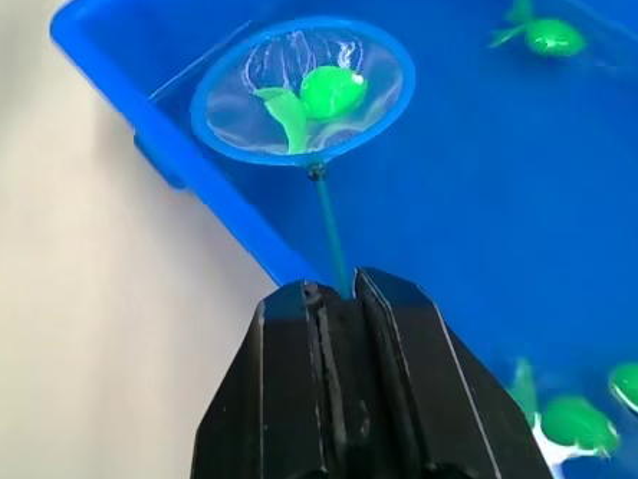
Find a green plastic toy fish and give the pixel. (322, 95)
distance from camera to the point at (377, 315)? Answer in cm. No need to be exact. 7 cm
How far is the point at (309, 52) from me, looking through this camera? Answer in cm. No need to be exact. 20 cm
